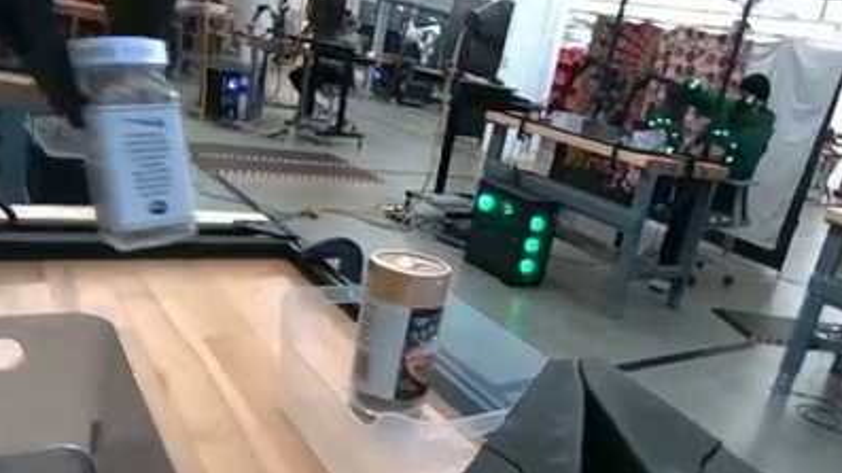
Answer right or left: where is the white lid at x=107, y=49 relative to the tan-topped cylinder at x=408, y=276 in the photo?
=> left
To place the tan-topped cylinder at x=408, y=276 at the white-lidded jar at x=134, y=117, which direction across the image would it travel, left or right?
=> left
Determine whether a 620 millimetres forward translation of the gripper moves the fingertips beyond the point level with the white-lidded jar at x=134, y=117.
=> Yes
